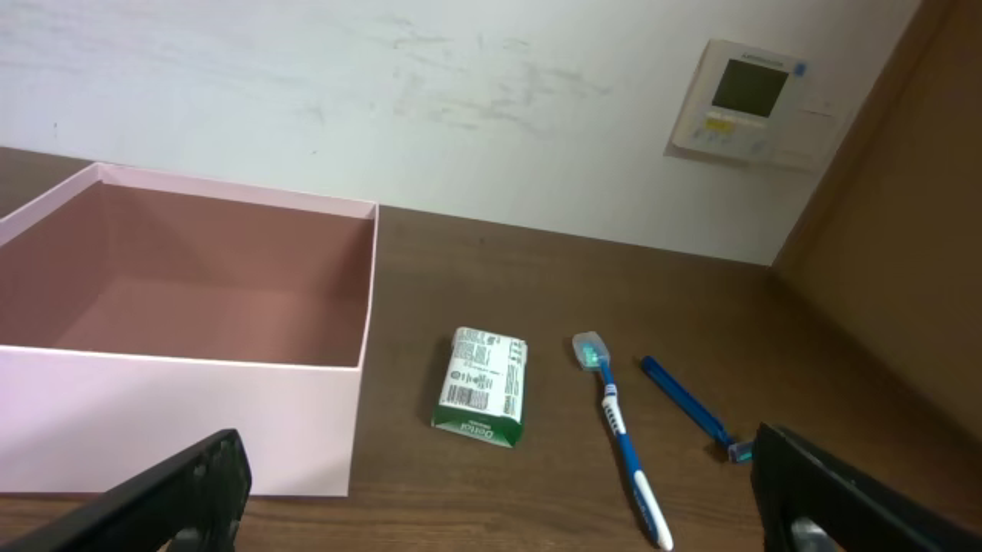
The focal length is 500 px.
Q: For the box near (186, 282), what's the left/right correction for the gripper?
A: Relative to the jaws, the side-to-side position of the box near (186, 282) is 24.1 cm to the left.
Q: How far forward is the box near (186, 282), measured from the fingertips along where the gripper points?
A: The fingertips would draw level with the box near (186, 282) after a forward move of 28.3 cm.
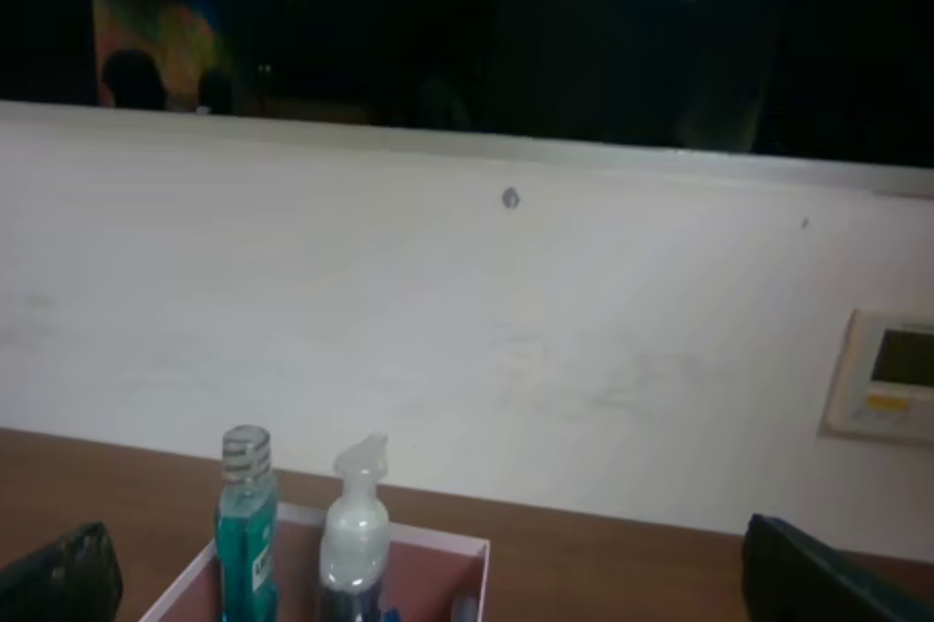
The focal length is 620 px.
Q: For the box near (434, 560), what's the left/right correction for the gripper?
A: Relative to the jaws, the side-to-side position of the box near (434, 560) is 1.3 cm to the right.
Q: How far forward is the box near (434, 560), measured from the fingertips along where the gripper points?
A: The fingertips would draw level with the box near (434, 560) after a forward move of 28.3 cm.
